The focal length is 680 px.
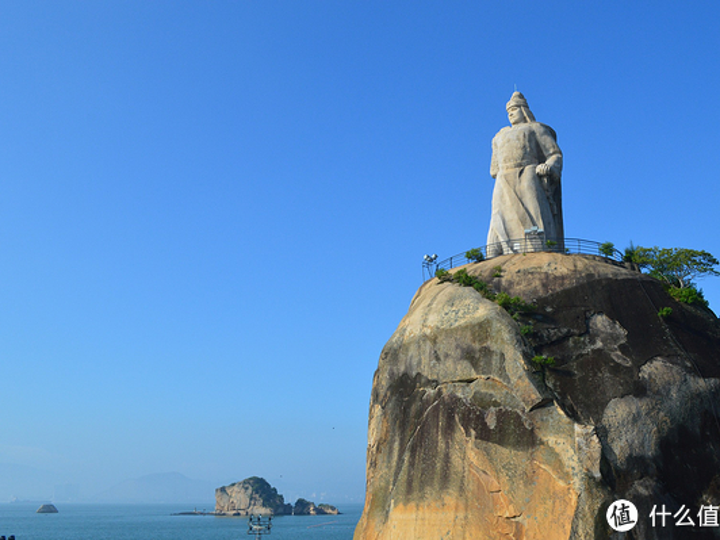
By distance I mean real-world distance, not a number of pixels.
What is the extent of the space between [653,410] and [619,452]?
5.89 feet

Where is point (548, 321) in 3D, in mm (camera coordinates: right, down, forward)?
(6077, 1652, 21915)

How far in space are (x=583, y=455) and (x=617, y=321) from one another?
5329mm

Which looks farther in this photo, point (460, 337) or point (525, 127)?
point (525, 127)

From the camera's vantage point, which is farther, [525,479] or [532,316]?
[532,316]

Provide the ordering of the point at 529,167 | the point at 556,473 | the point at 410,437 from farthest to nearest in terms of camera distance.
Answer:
the point at 529,167, the point at 410,437, the point at 556,473

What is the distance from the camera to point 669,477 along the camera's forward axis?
61.6 feet

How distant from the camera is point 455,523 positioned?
62.6 feet

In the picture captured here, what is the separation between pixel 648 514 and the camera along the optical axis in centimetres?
1802

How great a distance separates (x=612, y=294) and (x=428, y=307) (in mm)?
6129

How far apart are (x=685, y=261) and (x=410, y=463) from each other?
28.1m

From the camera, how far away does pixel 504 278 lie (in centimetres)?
2354

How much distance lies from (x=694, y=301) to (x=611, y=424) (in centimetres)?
708

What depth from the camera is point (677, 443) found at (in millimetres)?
19232

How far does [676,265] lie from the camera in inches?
1623

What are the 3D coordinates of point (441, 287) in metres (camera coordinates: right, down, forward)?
(2.98, 0.64, 24.74)

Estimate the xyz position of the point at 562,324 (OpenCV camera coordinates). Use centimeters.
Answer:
(647, 173, 2178)

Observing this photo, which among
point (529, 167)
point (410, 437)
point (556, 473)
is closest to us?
point (556, 473)

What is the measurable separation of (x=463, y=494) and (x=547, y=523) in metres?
2.46

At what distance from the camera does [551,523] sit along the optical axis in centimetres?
1779

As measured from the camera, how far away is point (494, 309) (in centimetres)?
2205

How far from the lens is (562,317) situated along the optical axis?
21940 mm

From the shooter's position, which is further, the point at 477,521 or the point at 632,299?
the point at 632,299
